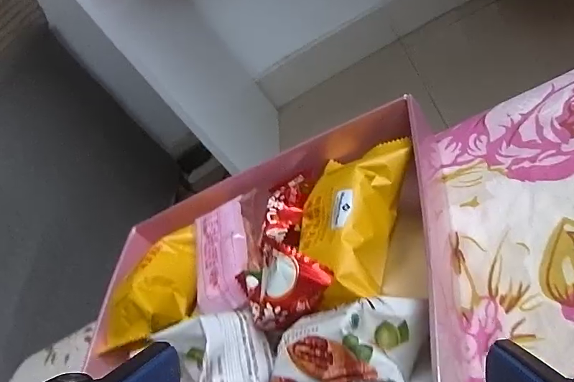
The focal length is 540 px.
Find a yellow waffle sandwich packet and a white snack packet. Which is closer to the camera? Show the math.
Yellow waffle sandwich packet: at (350, 207), depth ≈ 28.0 cm
White snack packet: at (354, 352), depth ≈ 20.7 cm
Comparison: 20.7 < 28.0
Answer: white snack packet
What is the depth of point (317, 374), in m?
0.21
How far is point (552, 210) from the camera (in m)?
0.26
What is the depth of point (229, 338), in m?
0.26
